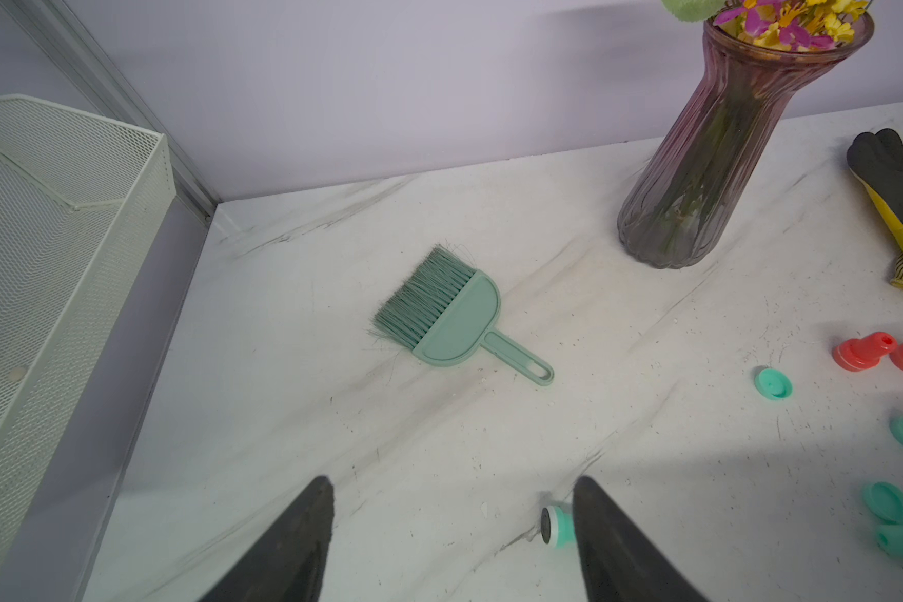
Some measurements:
<question>Where's the small teal stamp at (557, 525) relative to you, gripper frame, all three ways (cm)?</question>
<answer>Right 7.7 cm / down 17.4 cm / forward 10.1 cm.</answer>
